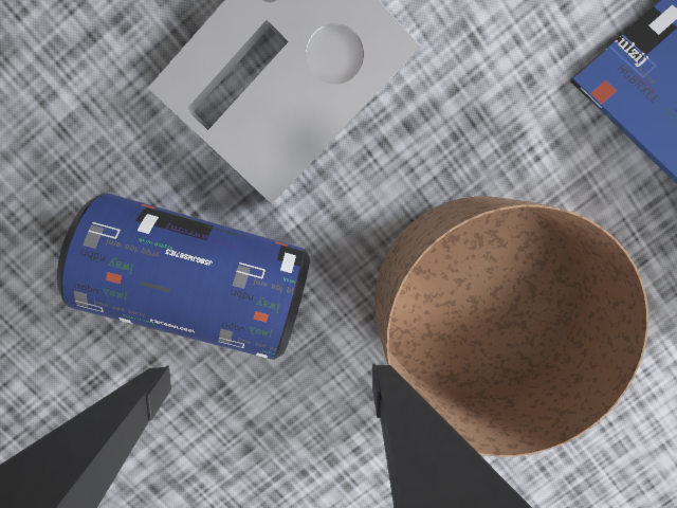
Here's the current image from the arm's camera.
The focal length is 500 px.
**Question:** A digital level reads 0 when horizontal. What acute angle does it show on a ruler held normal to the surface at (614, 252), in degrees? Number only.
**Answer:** 0

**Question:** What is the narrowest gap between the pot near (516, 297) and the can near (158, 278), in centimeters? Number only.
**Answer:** 4.5

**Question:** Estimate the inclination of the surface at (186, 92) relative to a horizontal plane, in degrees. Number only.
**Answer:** 0

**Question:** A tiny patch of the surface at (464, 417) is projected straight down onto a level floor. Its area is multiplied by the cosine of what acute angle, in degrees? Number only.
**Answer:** 88

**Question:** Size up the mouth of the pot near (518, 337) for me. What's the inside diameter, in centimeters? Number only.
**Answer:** 13.8

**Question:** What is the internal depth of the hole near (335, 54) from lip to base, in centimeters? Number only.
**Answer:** 0.4

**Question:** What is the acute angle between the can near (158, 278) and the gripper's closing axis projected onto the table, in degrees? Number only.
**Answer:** 17

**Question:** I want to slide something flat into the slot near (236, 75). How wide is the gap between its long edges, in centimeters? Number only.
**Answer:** 1.6

